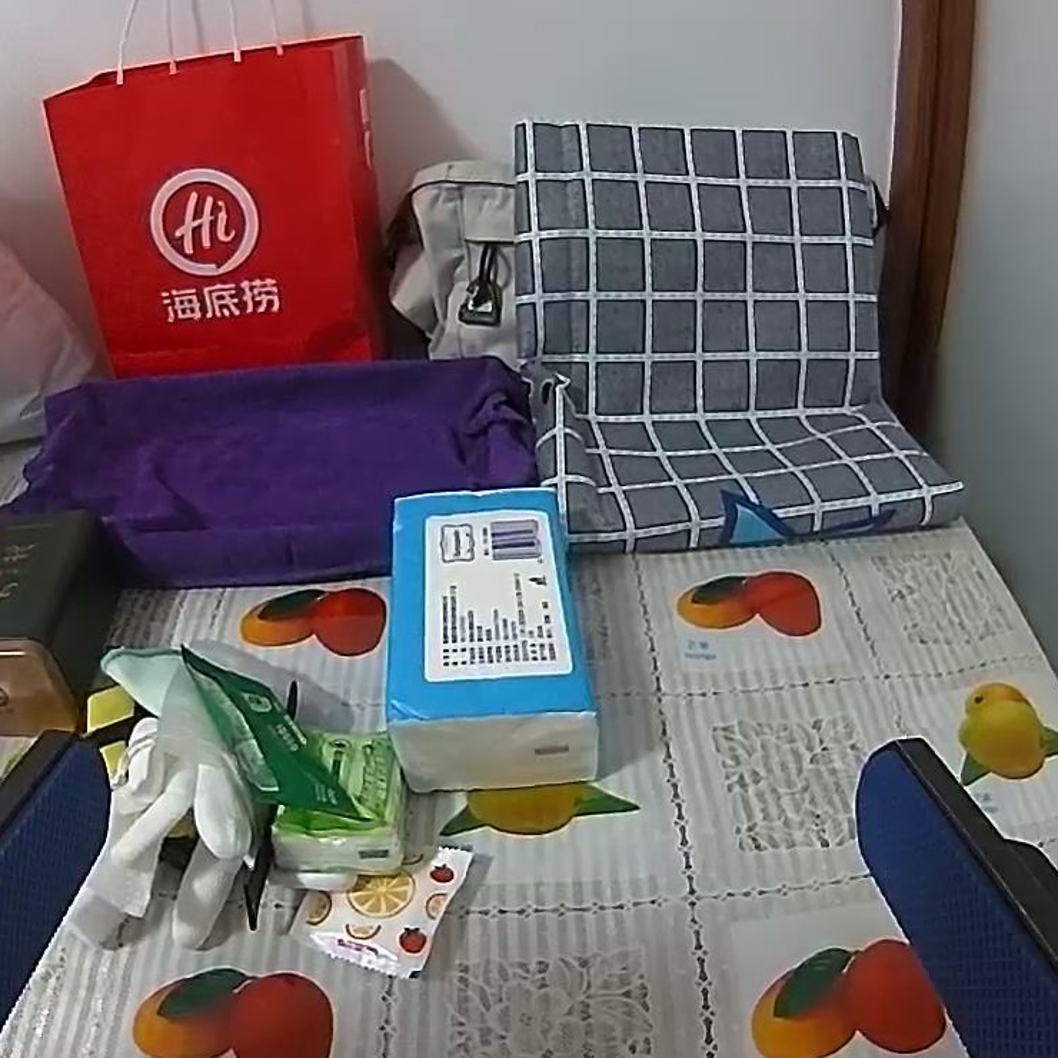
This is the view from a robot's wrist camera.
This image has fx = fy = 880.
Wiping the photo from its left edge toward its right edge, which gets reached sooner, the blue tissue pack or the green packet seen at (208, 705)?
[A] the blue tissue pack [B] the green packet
[B] the green packet
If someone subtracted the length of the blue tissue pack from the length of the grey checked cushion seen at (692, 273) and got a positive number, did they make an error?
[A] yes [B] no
[B] no
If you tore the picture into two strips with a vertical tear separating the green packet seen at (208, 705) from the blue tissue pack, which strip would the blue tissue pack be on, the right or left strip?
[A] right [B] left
[A] right
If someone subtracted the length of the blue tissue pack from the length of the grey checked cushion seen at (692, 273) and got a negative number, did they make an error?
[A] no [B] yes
[B] yes
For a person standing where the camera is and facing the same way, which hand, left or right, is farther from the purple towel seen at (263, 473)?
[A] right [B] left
[A] right
